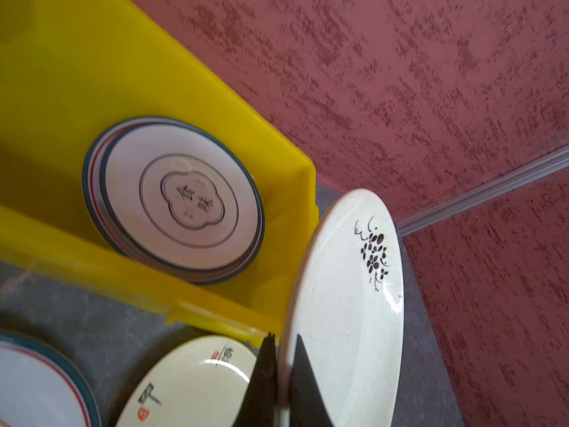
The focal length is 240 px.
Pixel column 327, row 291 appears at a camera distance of 5.0in.
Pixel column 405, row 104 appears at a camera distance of 17.5in.
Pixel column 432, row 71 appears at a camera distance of 15.6in.
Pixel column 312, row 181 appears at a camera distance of 13.6in.
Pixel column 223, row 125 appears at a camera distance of 12.9in.
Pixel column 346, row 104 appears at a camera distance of 17.2in.
